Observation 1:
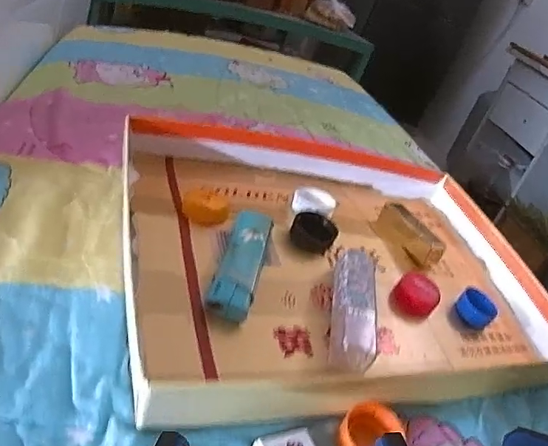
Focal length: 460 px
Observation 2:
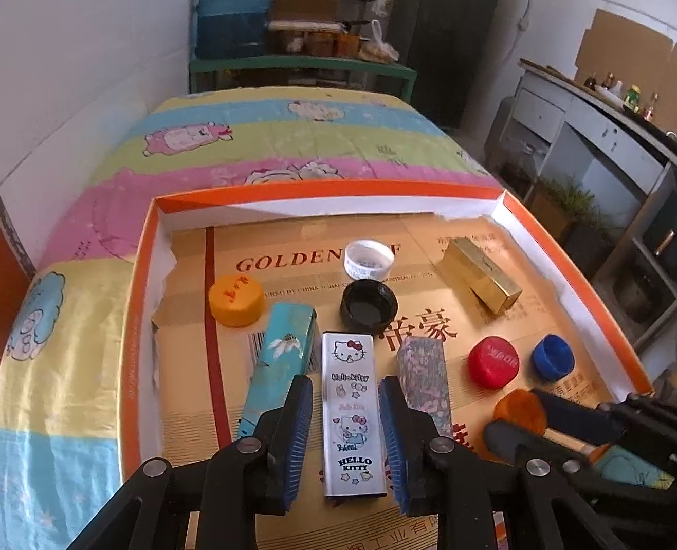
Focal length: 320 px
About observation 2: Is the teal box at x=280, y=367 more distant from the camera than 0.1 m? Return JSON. {"estimate": true}
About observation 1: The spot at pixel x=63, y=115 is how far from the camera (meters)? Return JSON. {"estimate_m": 0.36}
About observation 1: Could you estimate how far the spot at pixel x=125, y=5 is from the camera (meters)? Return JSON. {"estimate_m": 1.77}
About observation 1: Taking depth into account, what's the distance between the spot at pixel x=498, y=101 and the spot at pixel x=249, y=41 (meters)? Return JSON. {"estimate_m": 1.06}
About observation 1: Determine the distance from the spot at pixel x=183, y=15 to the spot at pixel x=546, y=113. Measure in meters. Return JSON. {"estimate_m": 1.45}
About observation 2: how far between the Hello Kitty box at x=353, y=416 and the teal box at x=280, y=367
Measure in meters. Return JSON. {"estimate_m": 0.04}
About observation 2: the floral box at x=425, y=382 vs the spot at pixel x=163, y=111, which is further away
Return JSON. {"estimate": "spot at pixel x=163, y=111"}
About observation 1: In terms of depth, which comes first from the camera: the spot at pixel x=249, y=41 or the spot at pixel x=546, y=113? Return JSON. {"estimate": "spot at pixel x=546, y=113"}
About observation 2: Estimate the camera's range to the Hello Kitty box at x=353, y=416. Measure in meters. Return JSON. {"estimate_m": 0.12}
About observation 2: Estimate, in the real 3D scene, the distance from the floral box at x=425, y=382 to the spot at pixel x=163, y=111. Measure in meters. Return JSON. {"estimate_m": 0.56}
